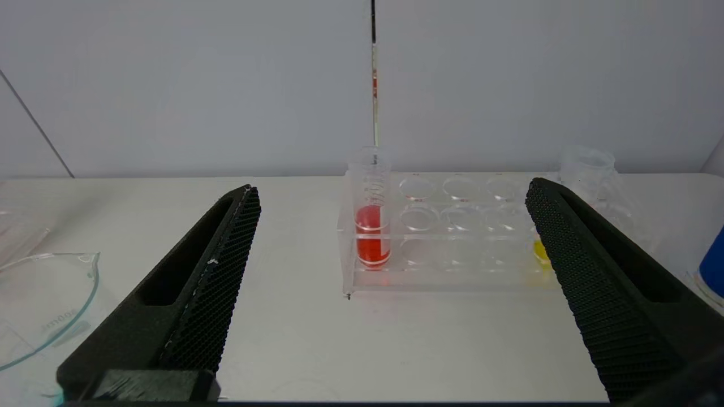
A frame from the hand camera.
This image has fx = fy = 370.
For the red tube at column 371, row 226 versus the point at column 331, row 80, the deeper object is the point at column 331, row 80.
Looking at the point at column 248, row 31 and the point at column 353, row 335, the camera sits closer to the point at column 353, row 335.
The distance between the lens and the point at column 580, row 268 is 3.7 inches.
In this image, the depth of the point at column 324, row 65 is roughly 14.9 inches.
